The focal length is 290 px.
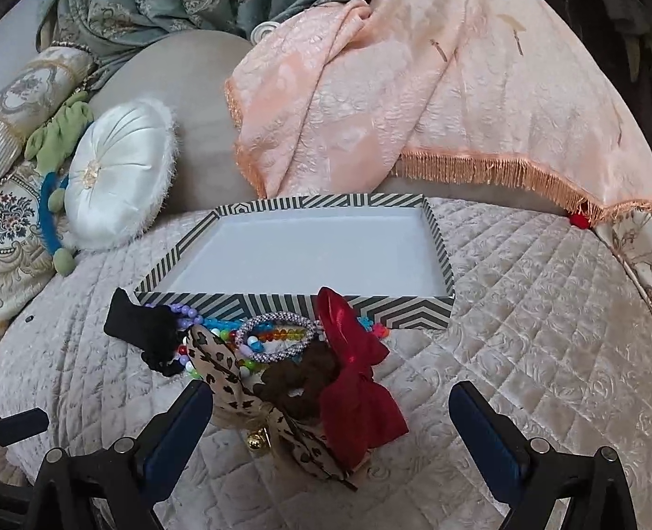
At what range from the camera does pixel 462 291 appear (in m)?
0.27

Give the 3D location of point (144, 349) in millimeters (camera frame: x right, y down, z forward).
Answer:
(-174, 74, 227)

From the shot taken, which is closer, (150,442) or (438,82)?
(150,442)

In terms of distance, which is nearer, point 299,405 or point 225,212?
point 299,405

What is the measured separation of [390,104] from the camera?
0.41m

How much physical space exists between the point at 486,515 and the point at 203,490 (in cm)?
17.4

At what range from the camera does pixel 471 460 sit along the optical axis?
0.13 metres

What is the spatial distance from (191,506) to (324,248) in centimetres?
30.5

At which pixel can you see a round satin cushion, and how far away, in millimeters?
(113, 181), 469 millimeters

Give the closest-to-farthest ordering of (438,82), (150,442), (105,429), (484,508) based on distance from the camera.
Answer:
(150,442), (484,508), (105,429), (438,82)

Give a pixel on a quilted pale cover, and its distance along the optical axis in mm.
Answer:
(533, 325), 213 mm

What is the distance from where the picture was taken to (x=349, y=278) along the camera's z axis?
0.30 m

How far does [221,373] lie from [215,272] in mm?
199

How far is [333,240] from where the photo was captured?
369mm

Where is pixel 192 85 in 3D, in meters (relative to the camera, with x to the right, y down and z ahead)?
(-0.298, -0.419, 0.512)

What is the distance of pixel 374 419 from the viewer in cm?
14.4

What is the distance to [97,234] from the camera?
48.6 cm

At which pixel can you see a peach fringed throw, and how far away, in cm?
(417, 102), 39.4 cm

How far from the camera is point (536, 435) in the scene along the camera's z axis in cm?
12.9

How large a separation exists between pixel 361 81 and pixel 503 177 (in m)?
0.29
